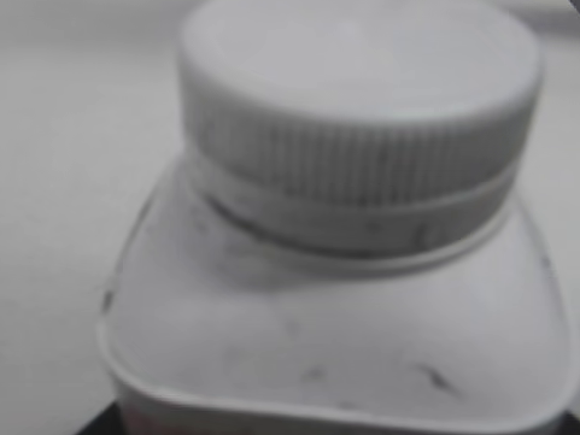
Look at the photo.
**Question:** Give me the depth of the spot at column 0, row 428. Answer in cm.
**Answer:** 13.2 cm

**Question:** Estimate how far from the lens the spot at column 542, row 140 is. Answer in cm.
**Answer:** 27.9 cm

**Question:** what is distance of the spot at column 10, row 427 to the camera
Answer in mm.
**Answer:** 133 mm

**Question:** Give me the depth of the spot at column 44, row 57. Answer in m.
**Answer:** 0.252 m

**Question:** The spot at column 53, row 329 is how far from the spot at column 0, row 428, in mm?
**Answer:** 27 mm

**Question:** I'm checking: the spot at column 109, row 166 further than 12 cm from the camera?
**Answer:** yes

